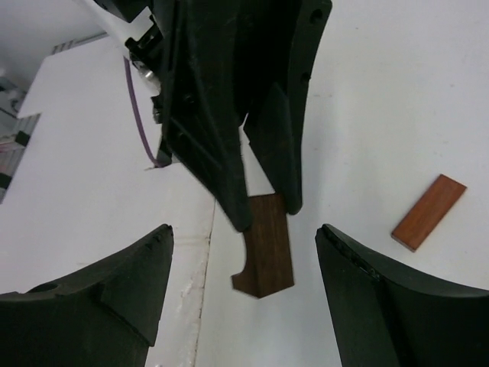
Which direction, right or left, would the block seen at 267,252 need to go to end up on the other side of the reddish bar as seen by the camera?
right
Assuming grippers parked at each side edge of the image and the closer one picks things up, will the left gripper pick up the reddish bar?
no
